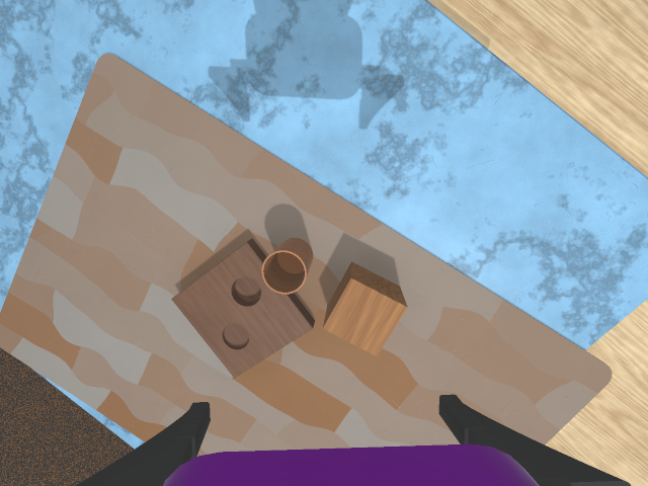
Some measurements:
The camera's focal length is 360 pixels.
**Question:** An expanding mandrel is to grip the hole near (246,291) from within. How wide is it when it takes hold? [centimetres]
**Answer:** 3

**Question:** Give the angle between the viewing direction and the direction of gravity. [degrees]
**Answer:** 13

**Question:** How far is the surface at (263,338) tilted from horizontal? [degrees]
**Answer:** 0

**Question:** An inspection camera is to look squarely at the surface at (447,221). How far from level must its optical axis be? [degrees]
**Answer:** 90

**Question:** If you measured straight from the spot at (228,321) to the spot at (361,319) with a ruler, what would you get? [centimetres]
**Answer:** 13

